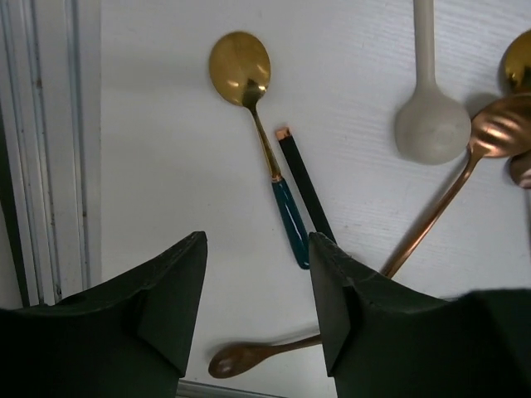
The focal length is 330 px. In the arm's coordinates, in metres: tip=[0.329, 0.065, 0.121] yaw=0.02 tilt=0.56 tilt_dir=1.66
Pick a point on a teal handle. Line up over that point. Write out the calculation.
Teal handle: pixel (294, 225)
Spot straight below the gripper: (266, 180)
Offset right in the picture ≈ 0.021 m
Offset up in the picture ≈ -0.035 m
Picture right, in the arm's axes = (cos(yaw), sin(yaw)) = (cos(0.02), sin(0.02)) = (1.000, 0.020)
Picture up, in the arm's axes = (-sin(yaw), cos(yaw)) = (-0.020, 1.000)
Move = offset right × picture right + offset up × picture up = 0.021 × (1.000, 0.020) + (-0.035) × (-0.020, 1.000) = (0.022, -0.035) m
Target = tip + move = (0.329, 0.065) + (0.022, -0.035) = (0.351, 0.030) m
Length of the move = √(0.022² + (-0.035)²) = 0.041 m
Lined up already (within 0.02 m)? 0.041 ≥ 0.02, so no
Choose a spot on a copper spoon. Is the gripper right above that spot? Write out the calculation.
Copper spoon: pixel (235, 360)
Spot straight below the gripper: (266, 180)
Offset right in the picture ≈ -0.031 m
Offset up in the picture ≈ -0.174 m
Picture right, in the arm's axes = (cos(yaw), sin(yaw)) = (cos(0.02), sin(0.02)) = (1.000, 0.020)
Picture up, in the arm's axes = (-sin(yaw), cos(yaw)) = (-0.020, 1.000)
Move = offset right × picture right + offset up × picture up = -0.031 × (1.000, 0.020) + (-0.174) × (-0.020, 1.000) = (-0.028, -0.175) m
Target = tip + move = (0.329, 0.065) + (-0.028, -0.175) = (0.301, -0.110) m
Length of the move = √((-0.028)² + (-0.175)²) = 0.177 m
Lined up (within 0.02 m)? 0.177 ≥ 0.02, so no
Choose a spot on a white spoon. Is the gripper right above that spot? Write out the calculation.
White spoon: pixel (432, 123)
Spot straight below the gripper: (266, 180)
Offset right in the picture ≈ 0.108 m
Offset up in the picture ≈ 0.045 m
Picture right, in the arm's axes = (cos(yaw), sin(yaw)) = (cos(0.02), sin(0.02)) = (1.000, 0.020)
Picture up, in the arm's axes = (-sin(yaw), cos(yaw)) = (-0.020, 1.000)
Move = offset right × picture right + offset up × picture up = 0.108 × (1.000, 0.020) + 0.045 × (-0.020, 1.000) = (0.107, 0.047) m
Target = tip + move = (0.329, 0.065) + (0.107, 0.047) = (0.436, 0.112) m
Length of the move = √(0.107² + 0.047²) = 0.117 m
Lined up (within 0.02 m)? 0.117 ≥ 0.02, so no
